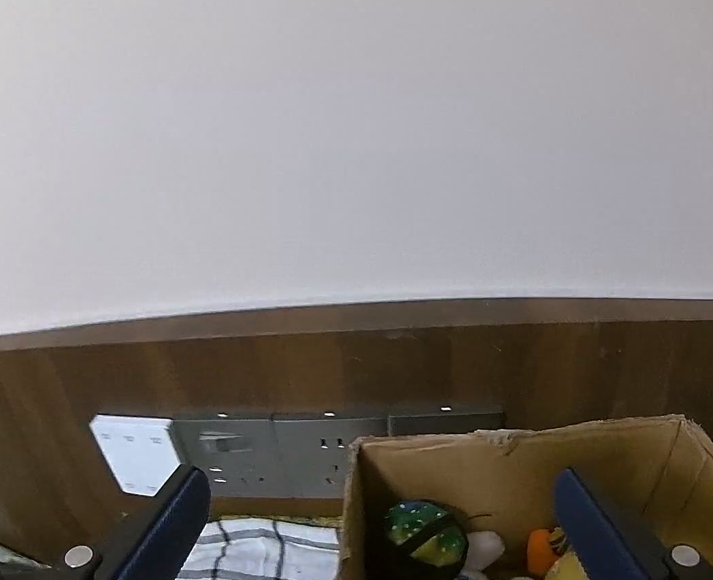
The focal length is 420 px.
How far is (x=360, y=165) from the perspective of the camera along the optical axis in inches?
10.75

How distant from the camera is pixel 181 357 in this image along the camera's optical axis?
284 millimetres

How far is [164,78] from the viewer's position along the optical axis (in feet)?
0.840

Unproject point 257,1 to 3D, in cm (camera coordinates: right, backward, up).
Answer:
(-7.0, -23.5, 20.3)

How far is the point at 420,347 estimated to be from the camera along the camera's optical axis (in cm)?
26.8

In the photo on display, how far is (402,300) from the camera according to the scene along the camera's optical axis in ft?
0.975

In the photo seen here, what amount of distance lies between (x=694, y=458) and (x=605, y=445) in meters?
0.070

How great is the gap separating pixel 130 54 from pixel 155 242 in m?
0.153

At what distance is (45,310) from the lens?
0.324 metres

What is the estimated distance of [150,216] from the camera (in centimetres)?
29.1

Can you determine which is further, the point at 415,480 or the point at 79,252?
the point at 79,252

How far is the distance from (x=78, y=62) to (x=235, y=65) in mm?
148

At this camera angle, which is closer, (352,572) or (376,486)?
(352,572)

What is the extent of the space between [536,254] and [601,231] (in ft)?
0.186

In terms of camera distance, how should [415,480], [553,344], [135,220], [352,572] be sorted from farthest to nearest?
1. [135,220]
2. [553,344]
3. [415,480]
4. [352,572]

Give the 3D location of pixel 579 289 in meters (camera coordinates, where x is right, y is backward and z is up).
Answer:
(0.171, -0.290, 0.005)

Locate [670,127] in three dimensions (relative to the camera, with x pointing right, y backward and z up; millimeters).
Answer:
(237, -240, 138)

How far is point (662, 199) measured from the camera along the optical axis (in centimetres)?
25.9

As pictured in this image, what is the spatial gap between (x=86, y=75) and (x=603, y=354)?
0.452 m

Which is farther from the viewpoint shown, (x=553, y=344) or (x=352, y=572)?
(x=553, y=344)

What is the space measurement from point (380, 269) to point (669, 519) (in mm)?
288

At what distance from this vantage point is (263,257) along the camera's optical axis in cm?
29.8

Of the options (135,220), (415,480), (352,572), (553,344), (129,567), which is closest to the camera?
(129,567)
